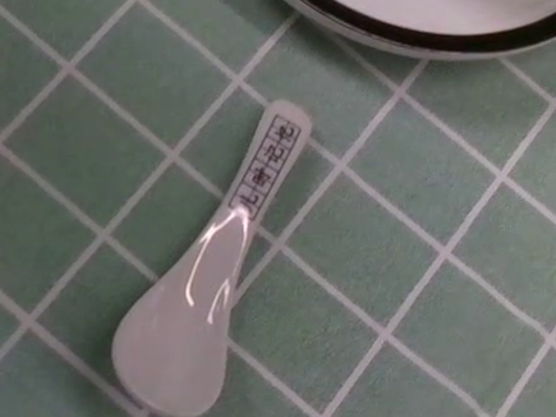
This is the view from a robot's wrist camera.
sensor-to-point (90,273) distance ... 15.0in.
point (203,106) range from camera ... 16.3in.
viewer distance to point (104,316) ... 14.9in.
